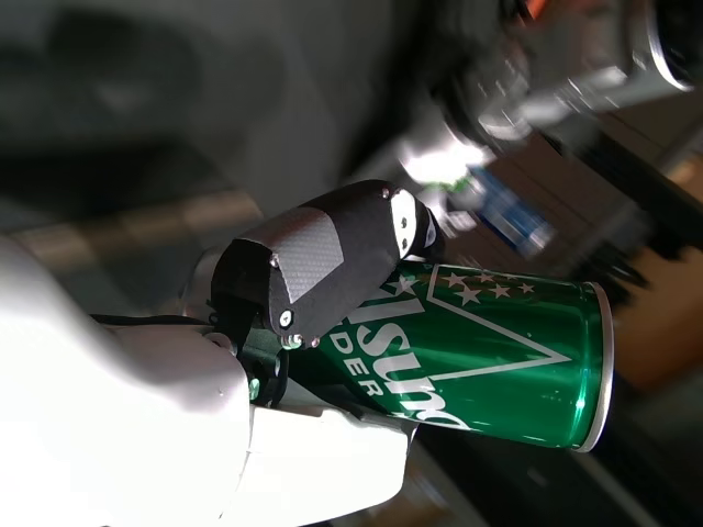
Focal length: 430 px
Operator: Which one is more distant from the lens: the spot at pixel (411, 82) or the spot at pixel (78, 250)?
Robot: The spot at pixel (411, 82)
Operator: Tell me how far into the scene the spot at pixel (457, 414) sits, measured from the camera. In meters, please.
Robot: 0.113 m
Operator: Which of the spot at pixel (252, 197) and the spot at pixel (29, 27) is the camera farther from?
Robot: The spot at pixel (252, 197)
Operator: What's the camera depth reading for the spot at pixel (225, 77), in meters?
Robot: 0.222 m
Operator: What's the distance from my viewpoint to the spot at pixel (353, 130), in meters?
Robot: 0.331 m
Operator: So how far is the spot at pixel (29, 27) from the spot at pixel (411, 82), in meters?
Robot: 0.251 m
